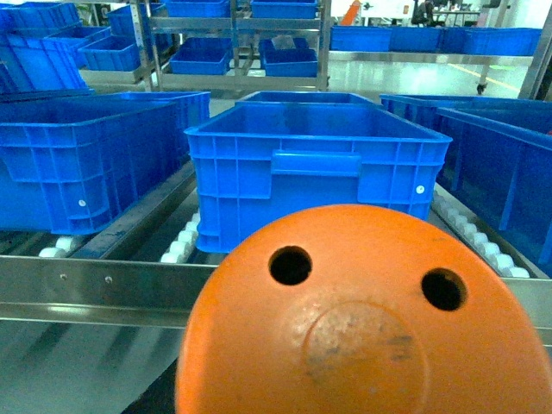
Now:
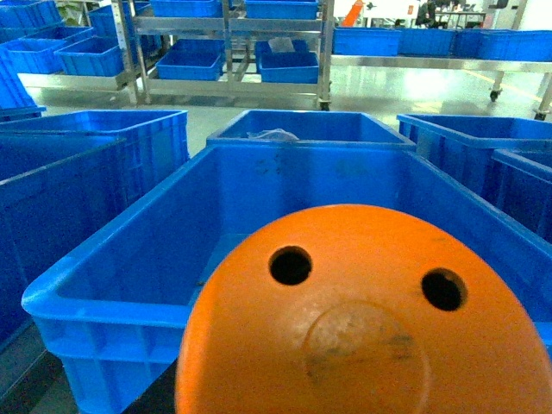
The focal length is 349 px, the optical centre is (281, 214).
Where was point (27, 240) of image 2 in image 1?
[134, 151]
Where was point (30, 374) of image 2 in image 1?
[148, 218]
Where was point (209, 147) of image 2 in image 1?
[236, 106]
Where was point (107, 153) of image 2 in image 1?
[167, 109]
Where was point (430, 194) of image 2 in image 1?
[387, 129]
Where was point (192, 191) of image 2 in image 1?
[232, 126]
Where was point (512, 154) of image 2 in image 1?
[449, 109]
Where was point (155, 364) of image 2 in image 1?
[240, 161]
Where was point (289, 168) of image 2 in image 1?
[294, 121]
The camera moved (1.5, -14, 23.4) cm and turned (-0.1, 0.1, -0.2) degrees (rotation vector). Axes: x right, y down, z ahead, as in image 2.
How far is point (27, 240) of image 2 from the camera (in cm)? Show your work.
In image 1: (134, 151)
Lens distortion: small
With the camera's turn undone = (134, 151) rotated by (0.1, -0.1, 0.2) degrees = (133, 150)
Parallax in x = 133 - 27 = 106 px
Pixels from centre = 133 - 281 = -148 px
Depth = (focal length * move right - pixels from centre * move ahead) / parallax = (349 * 1.5 - (-148) * 23.4) / 106 = (523.5 - (-3463.2)) / 106 = 3986.7 / 106 = 37.6 cm
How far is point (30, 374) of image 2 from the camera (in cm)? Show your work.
In image 1: (148, 218)
Lens distortion: small
With the camera's turn undone = (148, 218) rotated by (0.1, -0.1, 0.2) degrees = (147, 217)
Parallax in y = 217 - 374 = -157 px
Pixels from centre = 217 - 214 = 3 px
Depth = (focal length * move down - pixels from centre * move ahead) / parallax = (349 * (-14) - 3 * 23.4) / (-157) = (-4886 - 70.2) / (-157) = -4956.2 / (-157) = 31.6 cm
